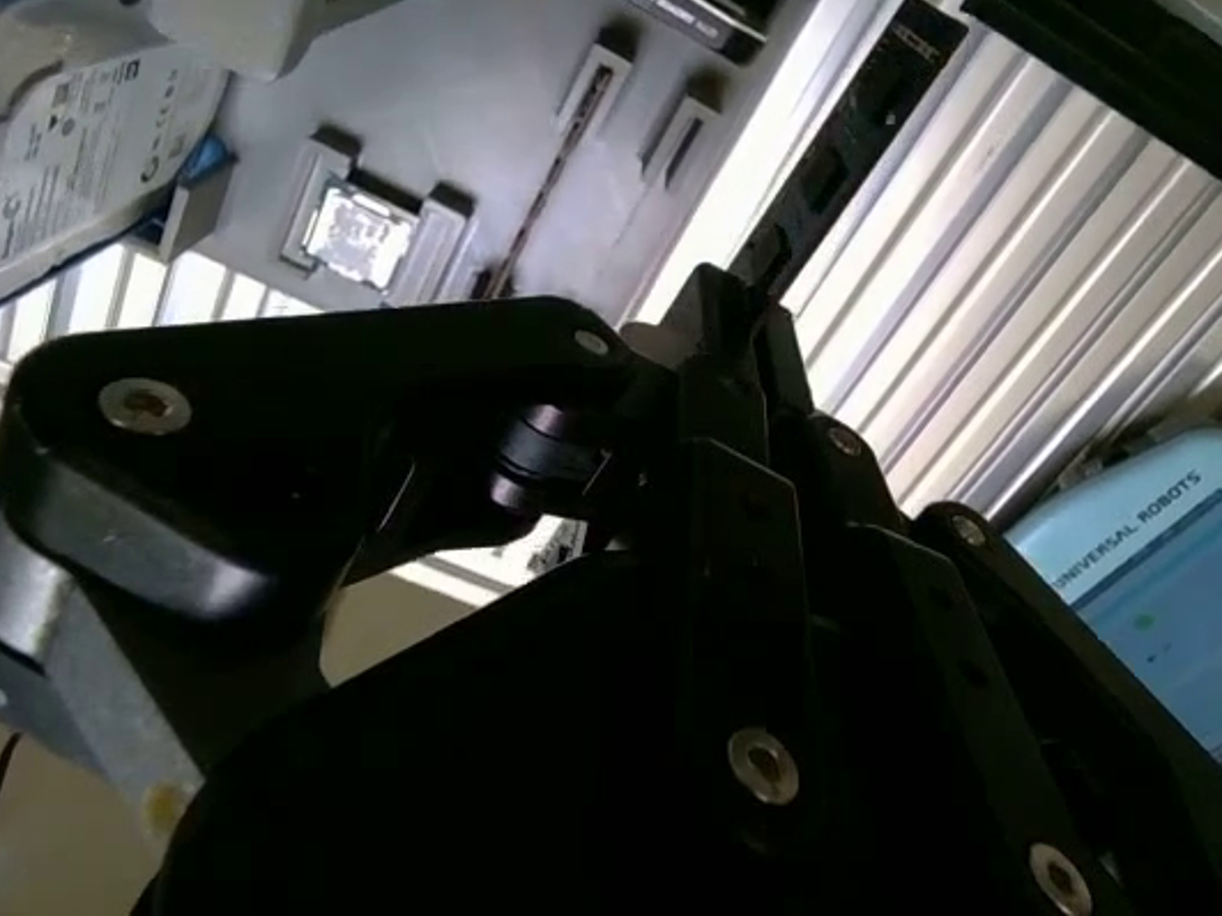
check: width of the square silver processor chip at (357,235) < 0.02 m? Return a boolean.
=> False
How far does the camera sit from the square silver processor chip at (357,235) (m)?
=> Around 0.352 m.
